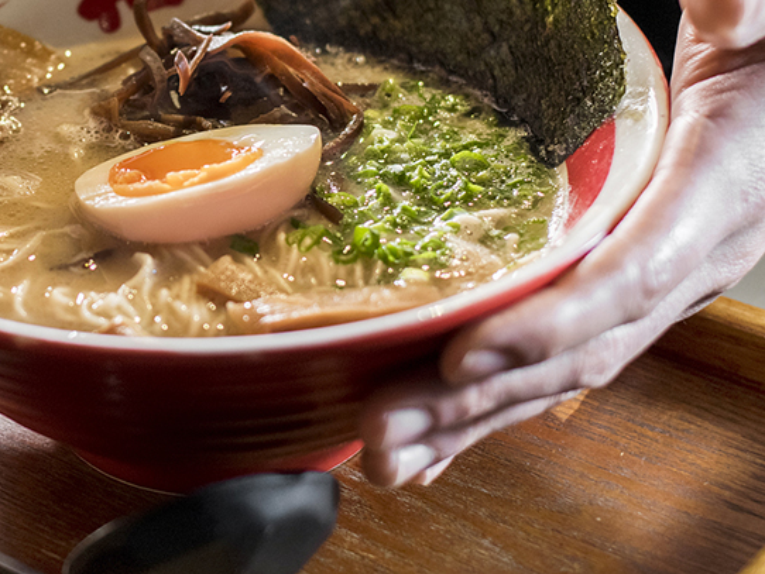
Question: How far into the scene is the soft-boiled egg half, counting from the camera? In millimeters, please.
Answer: It's about 431 mm away.

Question: Tell me the distance between the soft-boiled egg half at column 203, row 184 and the spot at pixel column 352, row 13. In millimeters, please.
Answer: Around 101 mm.

Question: In this picture, how far from the camera is the spot at pixel column 761, row 195? In millimeters, please.
Answer: The depth is 390 mm.

Question: Depth-wise, how much farther is the spot at pixel column 352, row 13 than the spot at pixel column 714, row 378? In millimeters, please.
Answer: Depth difference is 70 mm.

Question: Tell me how far into the scene the spot at pixel column 542, row 162 sits, measured from the camera. In millimeters, please.
Answer: The depth is 444 mm.

